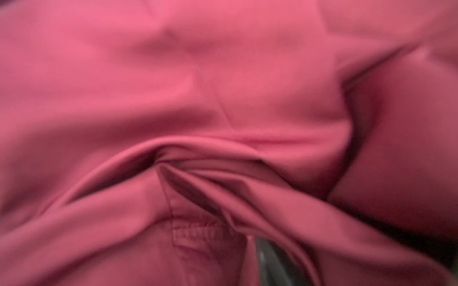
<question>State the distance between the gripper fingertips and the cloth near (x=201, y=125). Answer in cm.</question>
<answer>Roughly 6.5 centimeters.</answer>
